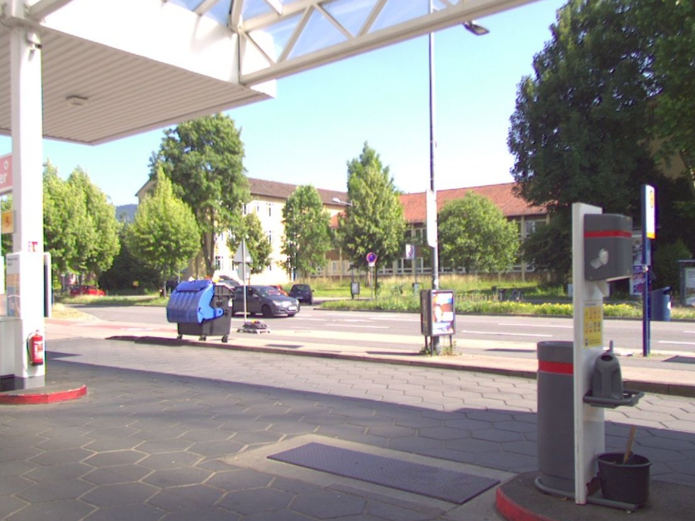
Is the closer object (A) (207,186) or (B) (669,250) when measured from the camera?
(B) (669,250)

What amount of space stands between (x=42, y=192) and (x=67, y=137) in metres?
6.84

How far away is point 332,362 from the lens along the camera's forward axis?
11.9m

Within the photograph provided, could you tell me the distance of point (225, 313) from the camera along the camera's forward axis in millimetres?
15244

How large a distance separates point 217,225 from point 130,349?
56.7 meters

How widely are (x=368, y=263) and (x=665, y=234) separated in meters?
20.9

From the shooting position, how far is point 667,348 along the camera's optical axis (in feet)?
54.5

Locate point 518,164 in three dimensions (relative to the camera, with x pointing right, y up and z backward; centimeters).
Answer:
(1092, 597, -4168)

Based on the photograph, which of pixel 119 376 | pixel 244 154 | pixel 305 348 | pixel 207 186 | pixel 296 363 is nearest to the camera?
pixel 119 376

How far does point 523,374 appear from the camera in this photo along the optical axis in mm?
9792

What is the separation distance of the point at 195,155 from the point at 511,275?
37950 millimetres

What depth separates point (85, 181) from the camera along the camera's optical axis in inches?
1950

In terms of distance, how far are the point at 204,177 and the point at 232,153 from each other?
242 inches

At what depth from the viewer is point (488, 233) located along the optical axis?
5860cm

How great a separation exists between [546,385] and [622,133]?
3352 centimetres

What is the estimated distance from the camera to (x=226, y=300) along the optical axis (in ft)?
50.1

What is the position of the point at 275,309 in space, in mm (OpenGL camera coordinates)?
(-3343, -2194, -29044)

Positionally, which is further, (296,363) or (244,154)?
(244,154)

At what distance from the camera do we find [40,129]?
875cm

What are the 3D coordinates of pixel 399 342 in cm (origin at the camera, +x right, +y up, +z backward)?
(139, -219, -1738)

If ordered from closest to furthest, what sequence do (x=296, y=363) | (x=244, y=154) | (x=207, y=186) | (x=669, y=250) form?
(x=296, y=363)
(x=669, y=250)
(x=207, y=186)
(x=244, y=154)

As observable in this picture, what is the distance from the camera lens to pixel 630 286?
44.7 m

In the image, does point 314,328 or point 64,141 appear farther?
point 314,328
